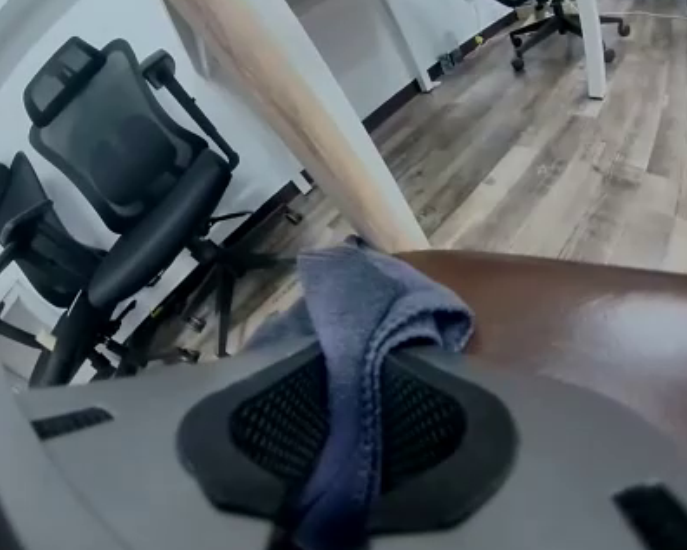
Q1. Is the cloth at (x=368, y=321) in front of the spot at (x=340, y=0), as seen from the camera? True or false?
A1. true

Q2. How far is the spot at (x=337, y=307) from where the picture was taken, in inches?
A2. It's 3.9 in away.

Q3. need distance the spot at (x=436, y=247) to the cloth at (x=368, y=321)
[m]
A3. Roughly 0.611 m.

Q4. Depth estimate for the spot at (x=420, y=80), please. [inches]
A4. I'd say 44.8 in.

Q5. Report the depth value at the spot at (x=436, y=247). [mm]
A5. Its depth is about 656 mm.

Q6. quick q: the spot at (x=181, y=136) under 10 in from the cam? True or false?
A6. false

